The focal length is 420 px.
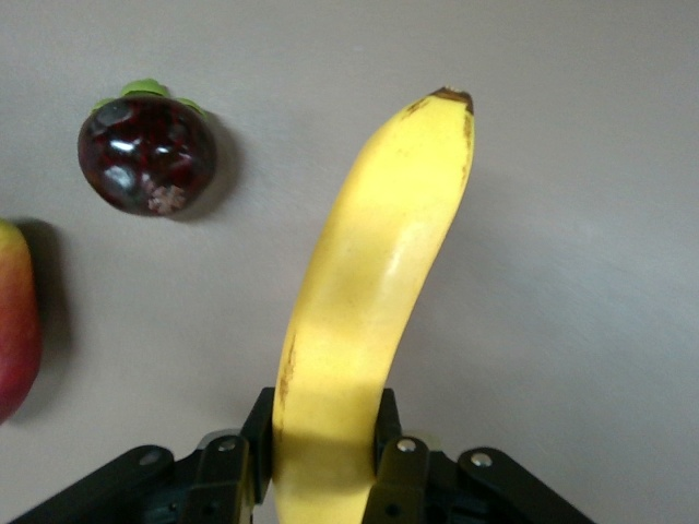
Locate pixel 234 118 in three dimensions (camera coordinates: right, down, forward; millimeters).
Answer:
(-66, -82, 233)

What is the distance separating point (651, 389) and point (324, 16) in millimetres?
287

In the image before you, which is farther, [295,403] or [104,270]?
[104,270]

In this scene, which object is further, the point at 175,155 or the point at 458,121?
the point at 175,155

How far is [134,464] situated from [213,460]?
0.02 m

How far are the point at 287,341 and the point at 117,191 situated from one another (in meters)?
0.13

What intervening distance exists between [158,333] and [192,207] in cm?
7.7

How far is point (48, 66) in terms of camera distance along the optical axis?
23.0 cm

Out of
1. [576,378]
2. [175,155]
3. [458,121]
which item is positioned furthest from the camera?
[576,378]

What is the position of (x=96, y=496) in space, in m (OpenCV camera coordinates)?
(-0.058, 0.052, 0.094)

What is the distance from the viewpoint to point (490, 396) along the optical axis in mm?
253

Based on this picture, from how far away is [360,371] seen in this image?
12.0 centimetres

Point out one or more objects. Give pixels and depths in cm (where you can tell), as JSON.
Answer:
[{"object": "banana", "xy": [377, 250], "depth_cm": 11.4}, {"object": "green cap", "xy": [144, 86]}, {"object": "red-yellow mango", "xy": [12, 328], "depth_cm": 21.1}]

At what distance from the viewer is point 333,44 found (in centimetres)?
22.9

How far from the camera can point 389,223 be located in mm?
113

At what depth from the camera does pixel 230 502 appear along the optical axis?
0.09 meters

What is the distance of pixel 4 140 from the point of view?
235 mm

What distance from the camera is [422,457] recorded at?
0.368ft
